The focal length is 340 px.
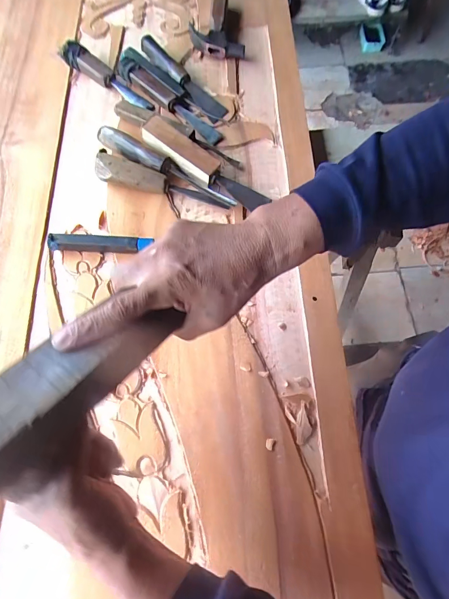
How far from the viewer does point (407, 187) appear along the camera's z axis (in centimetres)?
27.4

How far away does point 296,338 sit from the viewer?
1.463ft

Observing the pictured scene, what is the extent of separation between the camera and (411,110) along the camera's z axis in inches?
73.79

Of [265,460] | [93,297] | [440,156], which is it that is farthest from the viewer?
[93,297]

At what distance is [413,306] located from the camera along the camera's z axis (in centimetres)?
145.5

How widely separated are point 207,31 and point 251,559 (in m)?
0.77

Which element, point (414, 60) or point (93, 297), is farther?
point (414, 60)

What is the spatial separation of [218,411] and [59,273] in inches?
11.32

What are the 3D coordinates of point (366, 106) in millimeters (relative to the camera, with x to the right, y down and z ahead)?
(721, -980, 1746)

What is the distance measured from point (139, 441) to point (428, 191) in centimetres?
38.9

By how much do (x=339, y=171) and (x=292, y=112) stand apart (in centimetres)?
35.3

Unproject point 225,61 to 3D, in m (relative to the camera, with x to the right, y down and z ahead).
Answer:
(0.001, -0.406, 0.588)

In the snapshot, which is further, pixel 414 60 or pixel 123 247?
pixel 414 60

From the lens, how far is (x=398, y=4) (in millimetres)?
1582

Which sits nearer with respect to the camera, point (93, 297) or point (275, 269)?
point (275, 269)

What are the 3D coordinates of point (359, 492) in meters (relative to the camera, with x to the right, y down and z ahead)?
(0.148, 0.211, 0.376)

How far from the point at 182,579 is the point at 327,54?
210.9cm

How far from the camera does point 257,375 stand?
42.7 centimetres

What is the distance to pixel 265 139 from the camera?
55.1cm

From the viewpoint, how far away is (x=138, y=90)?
570 mm

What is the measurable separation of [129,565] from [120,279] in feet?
0.73

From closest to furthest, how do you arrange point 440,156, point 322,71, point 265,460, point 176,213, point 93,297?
point 440,156, point 265,460, point 93,297, point 176,213, point 322,71

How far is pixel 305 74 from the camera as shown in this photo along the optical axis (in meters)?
1.72
